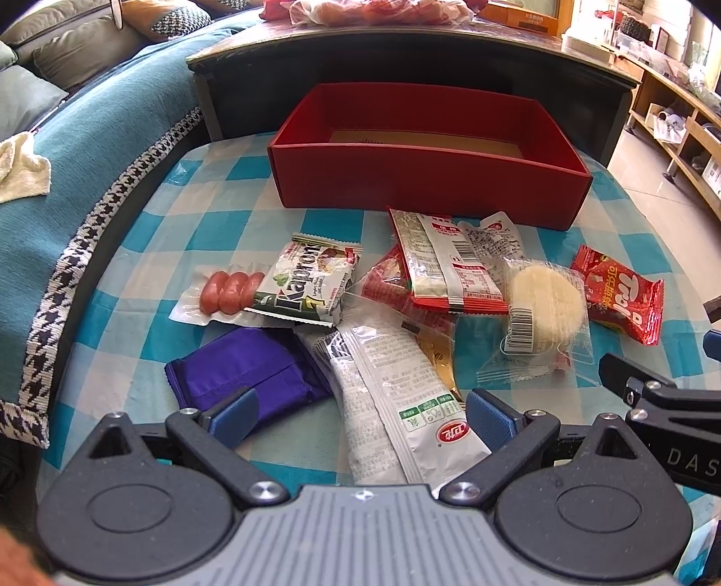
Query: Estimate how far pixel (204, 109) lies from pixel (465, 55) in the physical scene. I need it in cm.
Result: 34.7
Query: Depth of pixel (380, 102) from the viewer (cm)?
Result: 35.5
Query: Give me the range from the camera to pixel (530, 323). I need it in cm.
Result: 18.5
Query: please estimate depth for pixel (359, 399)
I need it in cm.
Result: 17.0
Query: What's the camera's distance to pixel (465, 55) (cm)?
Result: 30.7
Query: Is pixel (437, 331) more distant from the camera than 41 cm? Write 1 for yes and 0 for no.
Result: 0
